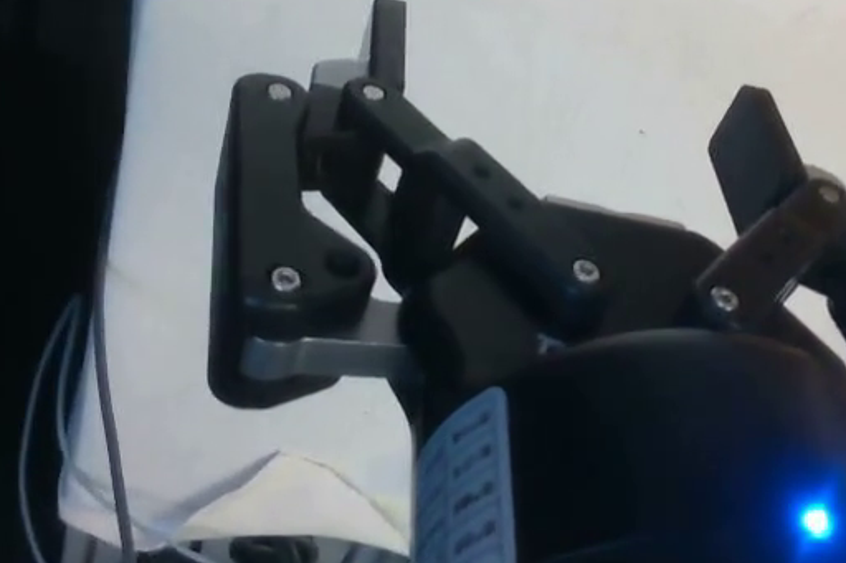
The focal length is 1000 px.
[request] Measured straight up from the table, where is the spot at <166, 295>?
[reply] 0.0 cm
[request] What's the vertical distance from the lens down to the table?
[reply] 42.8 cm
